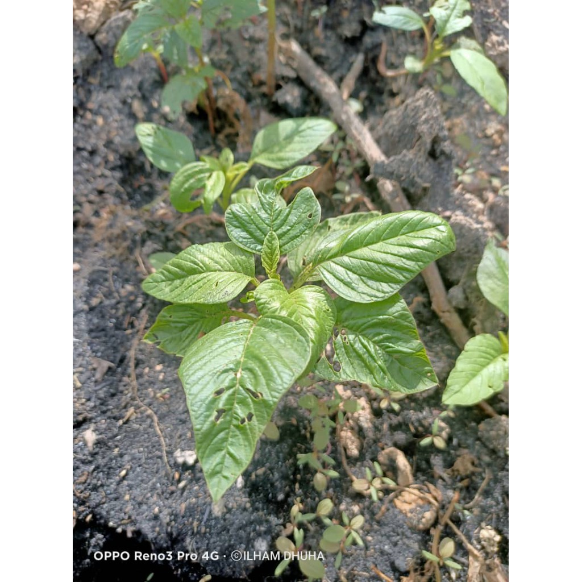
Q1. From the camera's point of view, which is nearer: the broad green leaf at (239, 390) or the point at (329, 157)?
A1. The broad green leaf at (239, 390)

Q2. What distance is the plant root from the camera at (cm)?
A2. Around 43.1 cm

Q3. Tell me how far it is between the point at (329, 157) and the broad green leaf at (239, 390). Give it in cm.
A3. Around 18.3 cm

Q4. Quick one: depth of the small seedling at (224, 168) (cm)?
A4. Around 40.8 cm

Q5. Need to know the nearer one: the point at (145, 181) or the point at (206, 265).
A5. The point at (206, 265)

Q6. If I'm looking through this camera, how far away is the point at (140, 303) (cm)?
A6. Around 41.7 cm

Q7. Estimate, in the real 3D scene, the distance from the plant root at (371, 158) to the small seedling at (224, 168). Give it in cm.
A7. Around 8.1 cm

